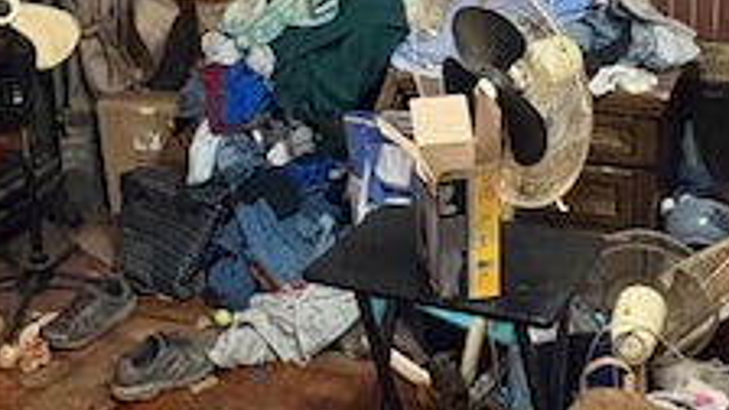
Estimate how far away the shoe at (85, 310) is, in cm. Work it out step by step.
Edges: (46, 343), (130, 287)
Actual span across the line of sight ≈ 29.2 cm
Apparent span = √((130 − 46)² + (343 − 287)²) = 101 px
Focal length ≈ 1100 px
Depth = focal length × actual span ÷ apparent span = 1100 × 29.2 ÷ 101 = 318.0 cm
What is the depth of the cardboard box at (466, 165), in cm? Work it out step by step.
Edges: (454, 93), (462, 300)
Actual span across the line of sight ≈ 37.8 cm
Apparent span = √((462 − 454)² + (300 − 93)²) = 207 px
Depth = focal length × actual span ÷ apparent span = 1100 × 37.8 ÷ 207 = 200.9 cm
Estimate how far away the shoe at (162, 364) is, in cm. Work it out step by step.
Edges: (110, 383), (210, 354)
Actual span across the line of sight ≈ 27.8 cm
Apparent span = √((210 − 110)² + (383 − 354)²) = 104 px
Depth = focal length × actual span ÷ apparent span = 1100 × 27.8 ÷ 104 = 294.0 cm
